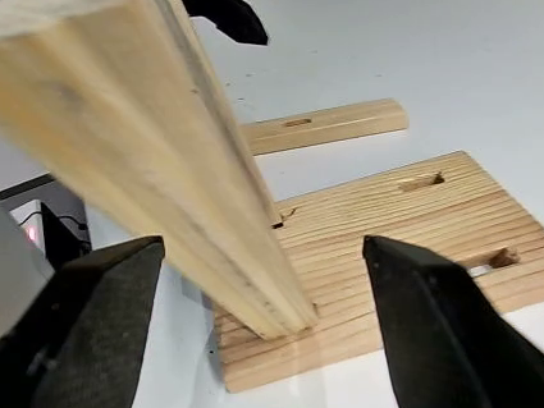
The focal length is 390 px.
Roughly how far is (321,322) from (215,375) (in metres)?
0.077

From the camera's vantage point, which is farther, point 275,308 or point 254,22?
point 254,22

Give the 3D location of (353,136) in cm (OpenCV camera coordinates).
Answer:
(8.3, -6.8, 39.4)

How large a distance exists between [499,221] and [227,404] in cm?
20.7

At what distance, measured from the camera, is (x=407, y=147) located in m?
0.368

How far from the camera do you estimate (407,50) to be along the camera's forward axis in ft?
1.637

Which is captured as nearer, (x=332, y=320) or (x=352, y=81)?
(x=332, y=320)

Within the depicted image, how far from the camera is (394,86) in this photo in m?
0.448

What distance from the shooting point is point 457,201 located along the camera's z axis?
27.1 cm

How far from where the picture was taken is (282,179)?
14.63 inches

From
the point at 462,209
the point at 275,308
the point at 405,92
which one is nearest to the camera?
the point at 275,308

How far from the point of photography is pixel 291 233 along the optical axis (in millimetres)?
285

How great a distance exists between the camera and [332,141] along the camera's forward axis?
397 mm

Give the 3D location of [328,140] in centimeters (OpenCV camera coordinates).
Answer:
(5.7, -6.5, 39.7)

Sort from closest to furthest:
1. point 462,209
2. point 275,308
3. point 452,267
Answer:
point 452,267 < point 275,308 < point 462,209

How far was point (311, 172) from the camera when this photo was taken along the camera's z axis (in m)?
0.371

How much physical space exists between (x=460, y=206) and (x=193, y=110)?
224 millimetres

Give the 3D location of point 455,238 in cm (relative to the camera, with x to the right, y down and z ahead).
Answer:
(11.8, 2.2, 24.8)

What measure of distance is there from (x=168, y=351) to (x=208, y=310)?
38 millimetres

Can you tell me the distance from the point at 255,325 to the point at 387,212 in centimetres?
13.0

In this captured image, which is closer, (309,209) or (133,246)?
(133,246)

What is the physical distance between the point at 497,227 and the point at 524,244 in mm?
19

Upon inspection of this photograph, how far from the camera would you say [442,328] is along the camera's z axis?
61 millimetres
